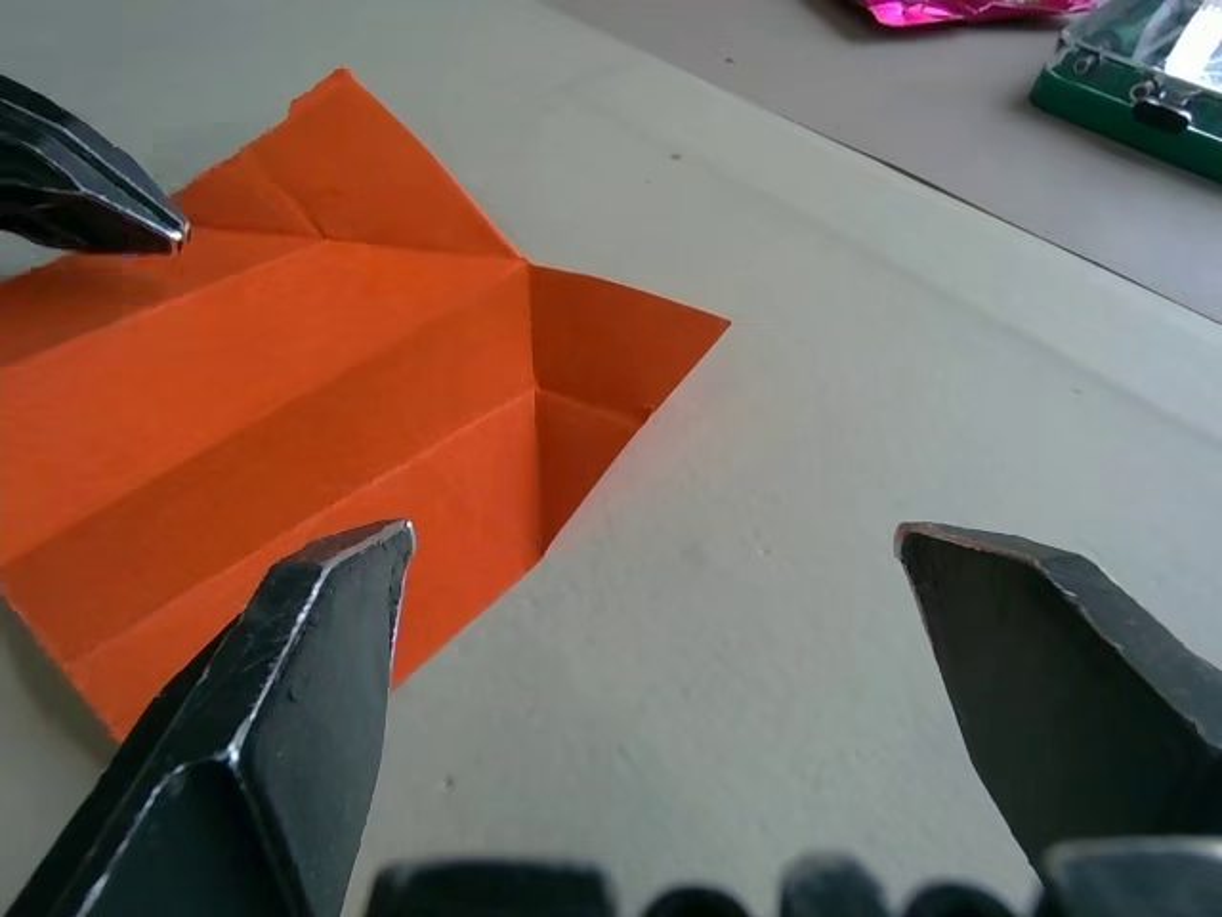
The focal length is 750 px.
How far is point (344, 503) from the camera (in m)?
0.16
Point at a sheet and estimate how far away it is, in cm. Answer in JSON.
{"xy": [342, 381], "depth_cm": 18.4}
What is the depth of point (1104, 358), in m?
0.20
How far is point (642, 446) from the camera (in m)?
0.17
